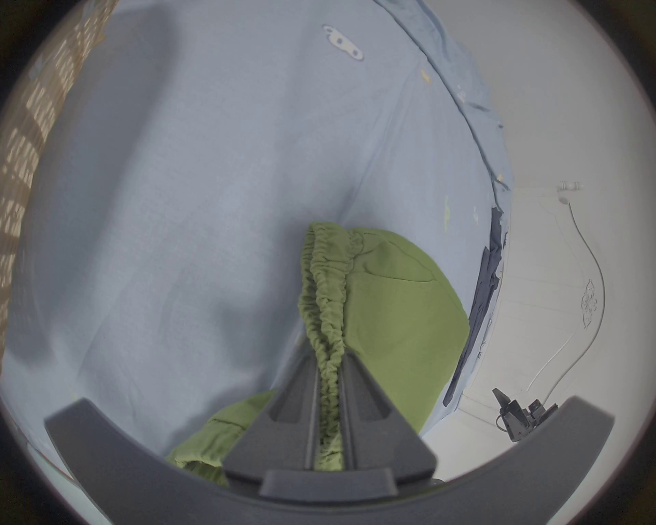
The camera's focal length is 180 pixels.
Give me the range from the camera to the surface at [402, 166]. Answer in a sentence.
In this image, the depth of the surface at [402, 166] is roughly 149mm.
How far from the camera would you say the surface at [268, 254] is? Answer in a sentence.
The range from the camera to the surface at [268, 254] is 92mm.
Seen from the camera, which is farther off, the surface at [440, 204] or the surface at [269, 303]? Answer in a sentence.
Of the surface at [440, 204] and the surface at [269, 303], the more remote from the camera is the surface at [440, 204].
I want to know how far the surface at [226, 227] is from the surface at [402, 166]. Answer in a sentence.
The distance separating the surface at [226, 227] and the surface at [402, 166] is roughly 158mm.
camera to the surface at [226, 227] distance pls
Answer in a sentence.
The distance from the camera to the surface at [226, 227] is 79mm.
In this picture, how far from the camera is the surface at [191, 232]? Answer in a sentence.
The surface at [191, 232] appears at a camera distance of 70mm.
is the surface at [324, 147] further away than 60mm from cam
yes
